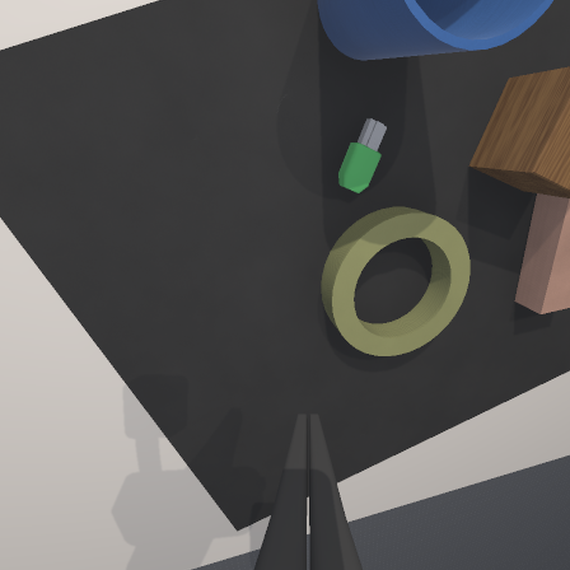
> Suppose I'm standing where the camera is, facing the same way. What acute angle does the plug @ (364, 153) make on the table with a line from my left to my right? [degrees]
approx. 68 degrees
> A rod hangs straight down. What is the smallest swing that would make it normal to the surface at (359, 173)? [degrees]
approx. 1 degree
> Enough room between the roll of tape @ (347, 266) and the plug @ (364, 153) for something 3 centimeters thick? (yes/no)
no
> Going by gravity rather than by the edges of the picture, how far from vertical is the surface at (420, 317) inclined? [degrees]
approx. 0 degrees
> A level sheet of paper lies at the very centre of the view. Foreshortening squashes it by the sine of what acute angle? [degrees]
approx. 66 degrees
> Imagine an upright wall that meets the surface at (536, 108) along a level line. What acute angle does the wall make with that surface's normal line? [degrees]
approx. 90 degrees
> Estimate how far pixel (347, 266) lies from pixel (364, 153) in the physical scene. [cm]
approx. 7 centimeters
